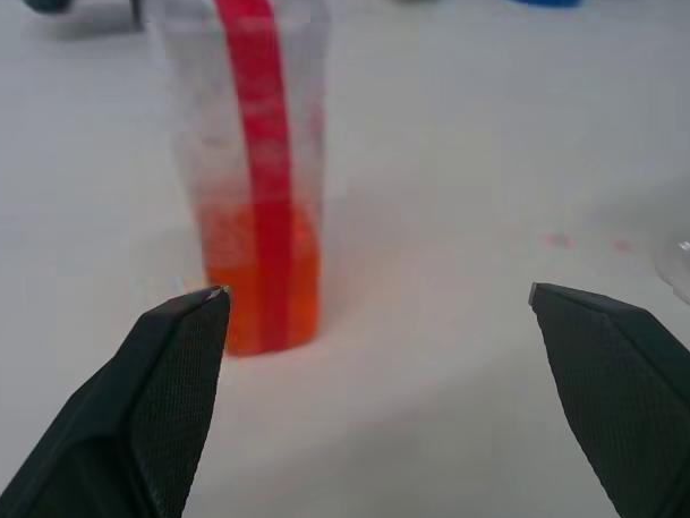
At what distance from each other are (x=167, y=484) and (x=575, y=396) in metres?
0.074

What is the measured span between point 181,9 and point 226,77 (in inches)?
0.78

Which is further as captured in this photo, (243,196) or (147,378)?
(243,196)

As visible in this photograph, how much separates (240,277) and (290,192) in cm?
3.8

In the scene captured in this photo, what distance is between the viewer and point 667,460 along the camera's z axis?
0.202 ft

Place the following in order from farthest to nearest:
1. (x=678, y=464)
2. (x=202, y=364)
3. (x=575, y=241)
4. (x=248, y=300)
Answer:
(x=575, y=241) > (x=248, y=300) > (x=202, y=364) > (x=678, y=464)

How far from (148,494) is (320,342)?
13.4cm

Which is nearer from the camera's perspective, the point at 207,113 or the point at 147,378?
the point at 147,378

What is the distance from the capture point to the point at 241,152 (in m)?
0.139

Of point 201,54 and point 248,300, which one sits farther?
point 248,300

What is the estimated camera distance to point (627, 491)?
70 millimetres

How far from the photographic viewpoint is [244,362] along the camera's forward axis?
0.186m

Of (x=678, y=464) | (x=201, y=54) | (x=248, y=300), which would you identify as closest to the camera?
(x=678, y=464)

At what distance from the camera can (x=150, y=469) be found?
0.063 metres

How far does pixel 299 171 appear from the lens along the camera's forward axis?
148mm

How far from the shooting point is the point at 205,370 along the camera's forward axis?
0.086m

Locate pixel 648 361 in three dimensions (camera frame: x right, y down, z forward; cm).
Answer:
(4.5, 1.5, 6.6)

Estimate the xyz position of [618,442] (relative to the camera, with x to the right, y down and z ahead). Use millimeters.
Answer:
(45, 30, 72)

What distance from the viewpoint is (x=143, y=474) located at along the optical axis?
0.200ft

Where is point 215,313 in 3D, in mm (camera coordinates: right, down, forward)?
(-27, 11, 95)

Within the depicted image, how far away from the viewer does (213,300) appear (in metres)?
0.095

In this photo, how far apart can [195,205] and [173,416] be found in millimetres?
91

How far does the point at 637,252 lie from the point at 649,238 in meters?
0.017
